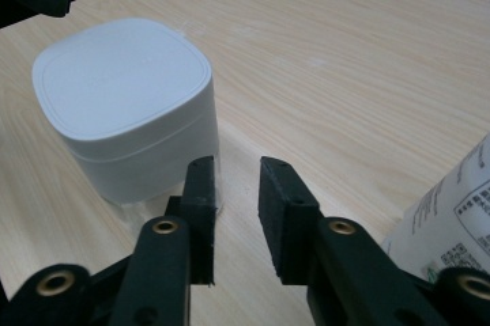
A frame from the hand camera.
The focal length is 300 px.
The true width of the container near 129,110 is 69 mm.
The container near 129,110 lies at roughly 117 mm from the camera.
